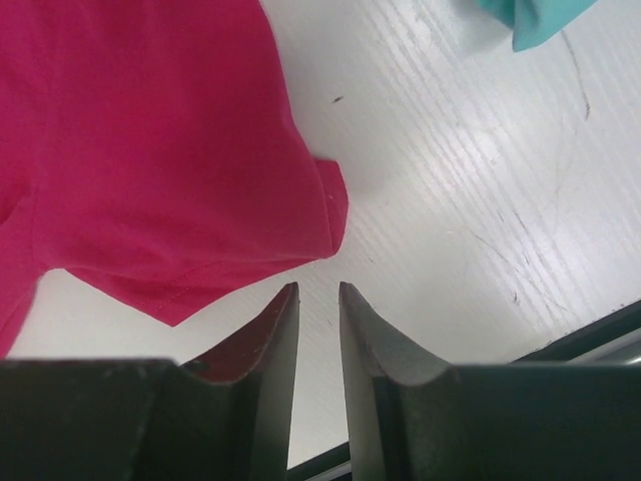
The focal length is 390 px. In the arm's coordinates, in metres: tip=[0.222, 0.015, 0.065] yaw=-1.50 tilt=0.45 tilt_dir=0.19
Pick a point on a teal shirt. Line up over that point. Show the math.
Teal shirt: pixel (535, 20)
Spot straight below the gripper: (322, 257)
Gap right in the image ≈ 0.067 m
Gap up in the image ≈ 0.092 m
Image right, in the arm's axes = (cos(yaw), sin(yaw)) = (cos(-1.50), sin(-1.50)) = (0.071, -0.997)
Image up, in the arm's axes = (-sin(yaw), cos(yaw)) = (0.997, 0.071)
Move = gap right × image right + gap up × image up = 0.067 × (0.071, -0.997) + 0.092 × (0.997, 0.071) = (0.096, -0.060) m
Goal = tip + move = (0.222, 0.015) + (0.096, -0.060) = (0.318, -0.045) m
Length of the move = √(0.096² + (-0.060)²) = 0.113 m
Lined up already (within 0.02 m)? 0.113 ≥ 0.02, so no
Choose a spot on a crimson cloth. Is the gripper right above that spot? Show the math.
Crimson cloth: pixel (161, 177)
Spot straight below the gripper: (322, 257)
Gap right in the image ≈ -0.076 m
Gap up in the image ≈ 0.032 m
Image right, in the arm's axes = (cos(yaw), sin(yaw)) = (cos(-1.50), sin(-1.50)) = (0.071, -0.997)
Image up, in the arm's axes = (-sin(yaw), cos(yaw)) = (0.997, 0.071)
Move = gap right × image right + gap up × image up = -0.076 × (0.071, -0.997) + 0.032 × (0.997, 0.071) = (0.027, 0.078) m
Goal = tip + move = (0.222, 0.015) + (0.027, 0.078) = (0.249, 0.093) m
Length of the move = √(0.027² + 0.078²) = 0.083 m
Lined up (within 0.02 m)? 0.083 ≥ 0.02, so no
